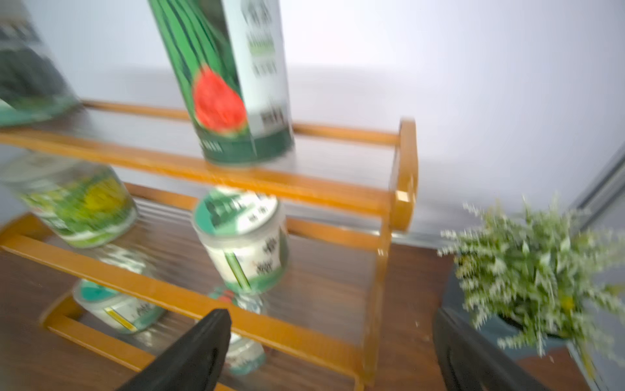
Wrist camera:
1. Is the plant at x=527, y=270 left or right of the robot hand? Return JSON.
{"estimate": "right"}
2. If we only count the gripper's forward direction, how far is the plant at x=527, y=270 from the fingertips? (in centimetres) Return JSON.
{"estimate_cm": 10.6}
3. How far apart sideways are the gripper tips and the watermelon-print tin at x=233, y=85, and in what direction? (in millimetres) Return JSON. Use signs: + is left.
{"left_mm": 54}
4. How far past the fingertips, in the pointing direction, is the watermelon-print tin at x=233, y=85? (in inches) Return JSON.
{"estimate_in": 3.2}
